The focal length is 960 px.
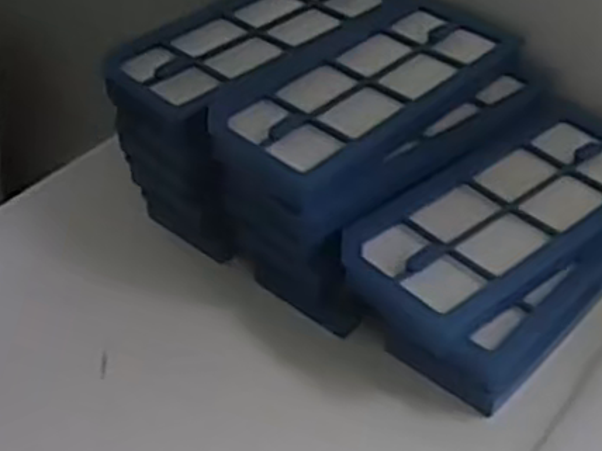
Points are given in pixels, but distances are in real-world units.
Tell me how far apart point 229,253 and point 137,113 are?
0.10 meters

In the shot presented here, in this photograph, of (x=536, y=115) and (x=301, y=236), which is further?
(x=536, y=115)

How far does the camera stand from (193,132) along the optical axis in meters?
0.53

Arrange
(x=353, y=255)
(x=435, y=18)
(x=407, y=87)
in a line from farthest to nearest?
(x=435, y=18)
(x=407, y=87)
(x=353, y=255)

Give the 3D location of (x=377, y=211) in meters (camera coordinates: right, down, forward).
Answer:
(0.042, -0.008, 0.531)

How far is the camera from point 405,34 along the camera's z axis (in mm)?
601

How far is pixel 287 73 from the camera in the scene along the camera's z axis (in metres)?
0.57

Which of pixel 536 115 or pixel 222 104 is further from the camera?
pixel 536 115

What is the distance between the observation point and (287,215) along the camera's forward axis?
20.00 inches

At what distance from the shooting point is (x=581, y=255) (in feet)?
1.75

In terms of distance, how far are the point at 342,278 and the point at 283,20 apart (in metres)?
0.19

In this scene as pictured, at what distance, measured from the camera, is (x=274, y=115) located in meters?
0.53

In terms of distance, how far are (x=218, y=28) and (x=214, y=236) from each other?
139 millimetres

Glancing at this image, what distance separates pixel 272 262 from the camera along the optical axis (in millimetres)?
541

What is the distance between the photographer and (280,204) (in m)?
0.51

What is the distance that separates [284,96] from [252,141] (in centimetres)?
5.0

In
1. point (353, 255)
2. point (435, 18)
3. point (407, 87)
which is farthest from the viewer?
point (435, 18)

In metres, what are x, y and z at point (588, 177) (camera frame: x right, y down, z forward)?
(0.164, -0.028, 0.562)

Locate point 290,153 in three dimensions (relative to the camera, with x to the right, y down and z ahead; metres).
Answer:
(-0.006, -0.038, 0.506)

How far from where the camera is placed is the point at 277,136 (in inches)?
20.43

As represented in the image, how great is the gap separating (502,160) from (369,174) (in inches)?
3.57

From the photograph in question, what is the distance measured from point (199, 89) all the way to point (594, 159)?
0.769 ft
